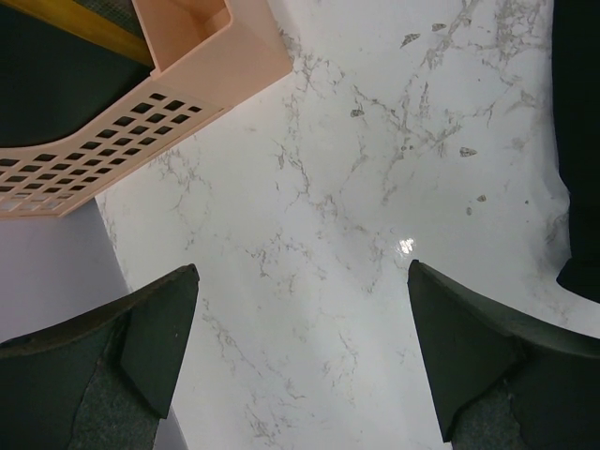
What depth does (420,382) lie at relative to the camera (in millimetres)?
277

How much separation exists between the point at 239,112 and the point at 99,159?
134 millimetres

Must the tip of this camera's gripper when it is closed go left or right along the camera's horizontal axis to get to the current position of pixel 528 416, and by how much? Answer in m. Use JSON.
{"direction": "right", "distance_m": 0.044}

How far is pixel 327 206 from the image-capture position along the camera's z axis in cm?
29.5

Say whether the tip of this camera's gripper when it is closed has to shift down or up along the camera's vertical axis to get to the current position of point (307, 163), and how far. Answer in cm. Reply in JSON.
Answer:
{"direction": "up", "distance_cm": 7.0}

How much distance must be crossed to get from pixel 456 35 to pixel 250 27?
140mm

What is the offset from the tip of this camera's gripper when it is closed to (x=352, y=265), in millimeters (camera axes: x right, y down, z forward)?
(39, 12, 141)

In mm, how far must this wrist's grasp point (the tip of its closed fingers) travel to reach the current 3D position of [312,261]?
155

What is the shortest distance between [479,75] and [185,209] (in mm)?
269

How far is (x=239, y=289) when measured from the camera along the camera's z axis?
1.091 ft

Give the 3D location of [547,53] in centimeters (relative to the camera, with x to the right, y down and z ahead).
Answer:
(15.5, -11.0, 23.2)

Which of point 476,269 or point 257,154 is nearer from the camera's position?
point 476,269

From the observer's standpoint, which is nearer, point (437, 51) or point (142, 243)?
point (437, 51)

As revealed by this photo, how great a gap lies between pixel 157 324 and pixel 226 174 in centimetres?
23.5

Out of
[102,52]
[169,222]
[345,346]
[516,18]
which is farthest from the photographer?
[169,222]

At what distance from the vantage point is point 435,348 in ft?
0.388

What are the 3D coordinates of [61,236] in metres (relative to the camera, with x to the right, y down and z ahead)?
(-0.271, 0.011, 0.404)

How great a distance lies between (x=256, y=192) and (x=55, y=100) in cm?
15.5

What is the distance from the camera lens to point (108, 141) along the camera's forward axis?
0.298 m

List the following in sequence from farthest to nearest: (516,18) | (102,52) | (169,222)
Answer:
(169,222) → (516,18) → (102,52)

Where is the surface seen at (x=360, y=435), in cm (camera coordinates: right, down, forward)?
(4.5, 17.1, 29.9)

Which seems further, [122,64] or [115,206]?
[115,206]

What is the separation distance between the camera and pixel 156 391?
0.353ft

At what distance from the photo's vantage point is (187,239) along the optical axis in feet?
1.151

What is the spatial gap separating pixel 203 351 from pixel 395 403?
18.2cm

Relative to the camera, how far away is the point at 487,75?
0.246m

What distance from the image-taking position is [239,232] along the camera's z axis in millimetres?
328
